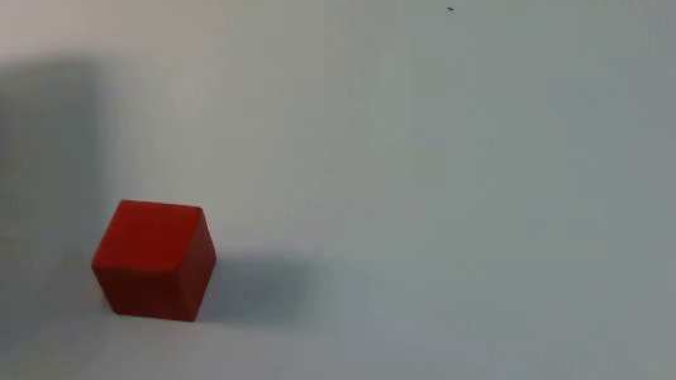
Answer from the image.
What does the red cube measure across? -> 2.8in.
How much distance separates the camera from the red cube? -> 16.5in.
